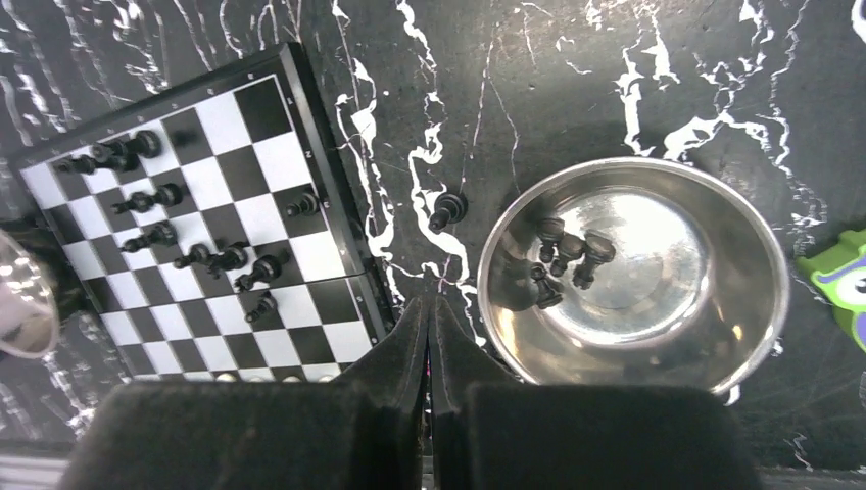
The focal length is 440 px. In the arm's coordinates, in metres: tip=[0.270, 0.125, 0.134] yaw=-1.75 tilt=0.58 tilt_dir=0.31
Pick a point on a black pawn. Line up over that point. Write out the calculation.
Black pawn: at (449, 206)
Where the gripper would land: (493, 213)
Error right in the image ≈ -0.024 m
Error up in the image ≈ 0.005 m
Image right, in the arm's axes = (cos(yaw), sin(yaw)) = (cos(-1.75), sin(-1.75)) = (-0.178, -0.984)
Image up, in the arm's axes = (-sin(yaw), cos(yaw)) = (0.984, -0.178)
Move = error right × image right + error up × image up = -0.024 × (-0.178, -0.984) + 0.005 × (0.984, -0.178) = (0.009, 0.023) m
New position = tip + move = (0.270, 0.125) + (0.009, 0.023) = (0.279, 0.148) m
Length of the move = √(0.009² + 0.023²) = 0.025 m
Already lined up (within 0.02 m)? 0.025 ≥ 0.02, so no
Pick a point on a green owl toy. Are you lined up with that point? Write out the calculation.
Green owl toy: at (834, 270)
Where the gripper would land: (493, 213)
Error right in the image ≈ 0.162 m
Error up in the image ≈ -0.007 m
Image right, in the arm's axes = (cos(yaw), sin(yaw)) = (cos(-1.75), sin(-1.75)) = (-0.178, -0.984)
Image up, in the arm's axes = (-sin(yaw), cos(yaw)) = (0.984, -0.178)
Move = error right × image right + error up × image up = 0.162 × (-0.178, -0.984) + (-0.007) × (0.984, -0.178) = (-0.036, -0.158) m
New position = tip + move = (0.270, 0.125) + (-0.036, -0.158) = (0.234, -0.033) m
Length of the move = √((-0.036)² + (-0.158)²) = 0.162 m
Lined up (within 0.02 m)? 0.162 ≥ 0.02, so no
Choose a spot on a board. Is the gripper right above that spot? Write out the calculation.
Board: at (239, 123)
Where the gripper would land: (493, 213)
Error right in the image ≈ -0.155 m
Error up in the image ≈ 0.049 m
Image right, in the arm's axes = (cos(yaw), sin(yaw)) = (cos(-1.75), sin(-1.75)) = (-0.178, -0.984)
Image up, in the arm's axes = (-sin(yaw), cos(yaw)) = (0.984, -0.178)
Move = error right × image right + error up × image up = -0.155 × (-0.178, -0.984) + 0.049 × (0.984, -0.178) = (0.076, 0.144) m
New position = tip + move = (0.270, 0.125) + (0.076, 0.144) = (0.346, 0.269) m
Length of the move = √(0.076² + 0.144²) = 0.163 m
Lined up (within 0.02 m)? 0.163 ≥ 0.02, so no
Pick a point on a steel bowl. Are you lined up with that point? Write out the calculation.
Steel bowl: at (675, 322)
Where the gripper would land: (493, 213)
Error right in the image ≈ 0.105 m
Error up in the image ≈ -0.053 m
Image right, in the arm's axes = (cos(yaw), sin(yaw)) = (cos(-1.75), sin(-1.75)) = (-0.178, -0.984)
Image up, in the arm's axes = (-sin(yaw), cos(yaw)) = (0.984, -0.178)
Move = error right × image right + error up × image up = 0.105 × (-0.178, -0.984) + (-0.053) × (0.984, -0.178) = (-0.071, -0.094) m
New position = tip + move = (0.270, 0.125) + (-0.071, -0.094) = (0.199, 0.031) m
Length of the move = √((-0.071)² + (-0.094)²) = 0.118 m
Lined up (within 0.02 m)? 0.118 ≥ 0.02, so no
